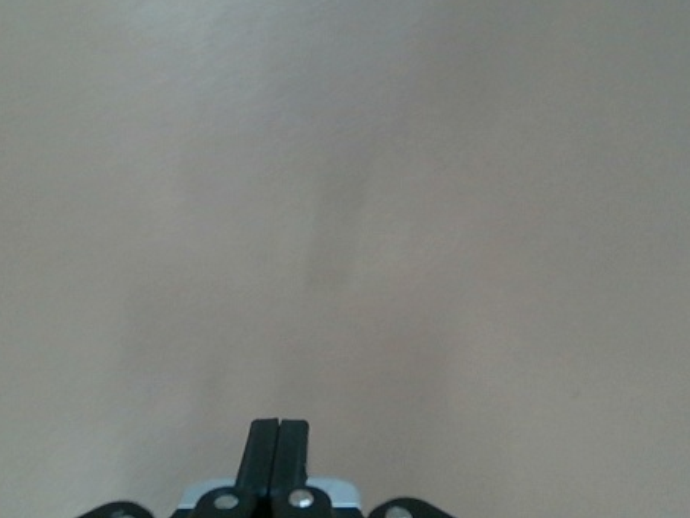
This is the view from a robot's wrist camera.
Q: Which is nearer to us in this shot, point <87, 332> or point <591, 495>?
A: point <87, 332>
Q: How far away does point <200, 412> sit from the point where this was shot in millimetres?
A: ~234 mm
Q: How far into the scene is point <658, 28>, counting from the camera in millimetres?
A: ~250 mm
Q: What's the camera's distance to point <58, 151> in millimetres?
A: ~215 mm
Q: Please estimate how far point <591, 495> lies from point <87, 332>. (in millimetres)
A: ~224 mm
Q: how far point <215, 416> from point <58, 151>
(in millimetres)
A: ~119 mm
